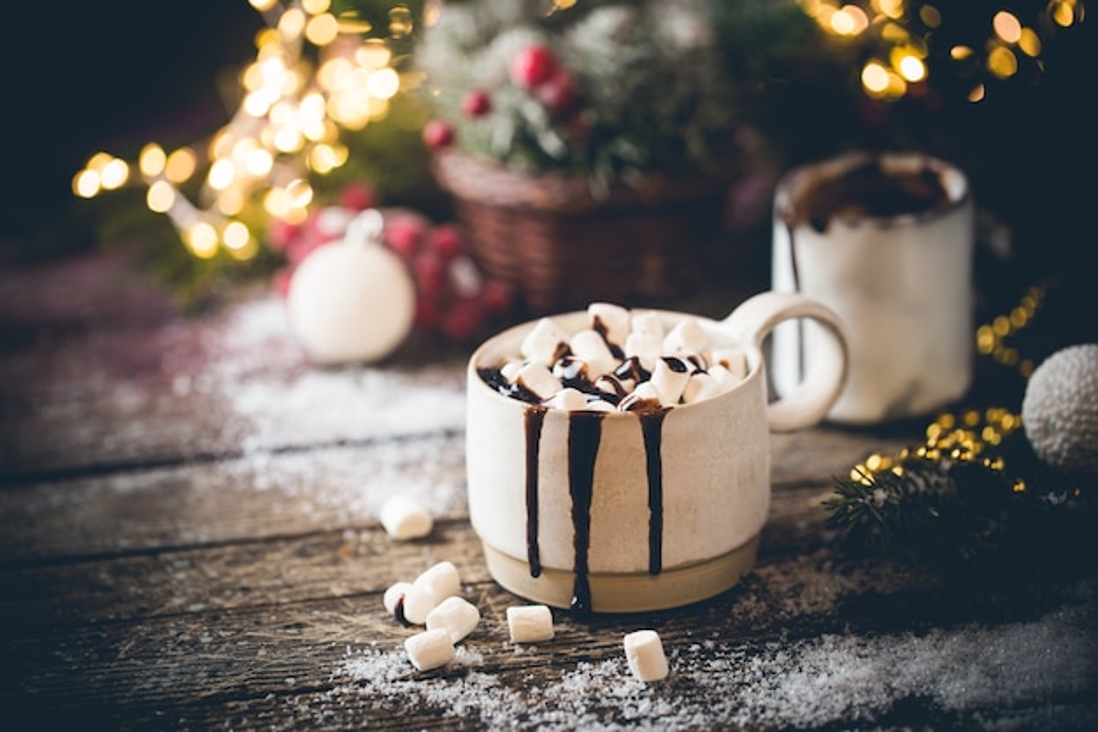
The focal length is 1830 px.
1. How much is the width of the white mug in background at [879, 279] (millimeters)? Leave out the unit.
78
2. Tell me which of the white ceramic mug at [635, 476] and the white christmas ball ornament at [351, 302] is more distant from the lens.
white christmas ball ornament
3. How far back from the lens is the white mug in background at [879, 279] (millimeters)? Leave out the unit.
723
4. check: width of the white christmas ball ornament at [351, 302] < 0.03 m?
no
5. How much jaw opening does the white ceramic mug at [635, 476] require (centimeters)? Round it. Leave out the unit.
11
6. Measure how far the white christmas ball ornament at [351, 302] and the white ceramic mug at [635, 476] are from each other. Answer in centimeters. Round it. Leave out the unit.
25
